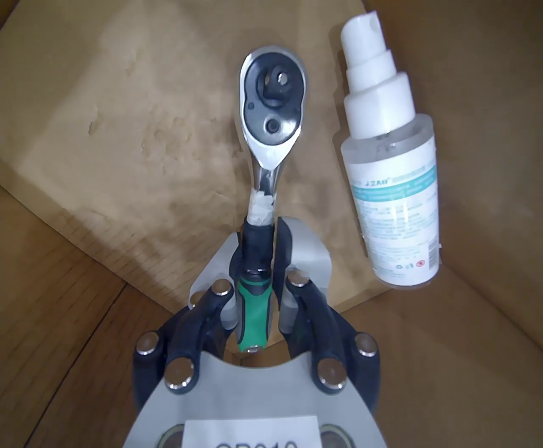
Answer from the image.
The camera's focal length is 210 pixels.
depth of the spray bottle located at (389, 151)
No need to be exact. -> 0.08 meters
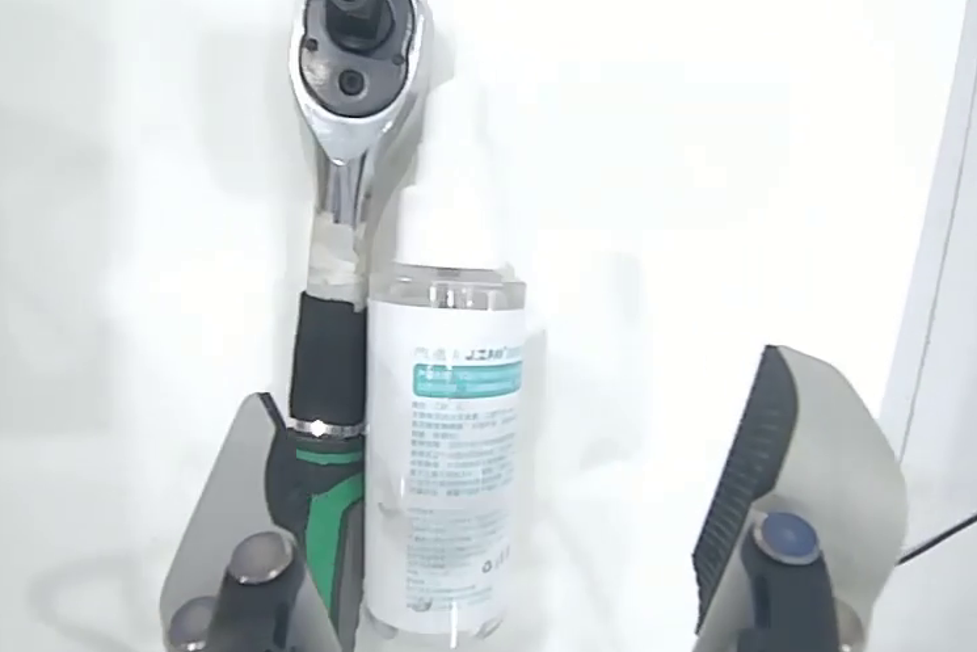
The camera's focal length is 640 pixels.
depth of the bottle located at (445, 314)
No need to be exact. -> 0.15 meters
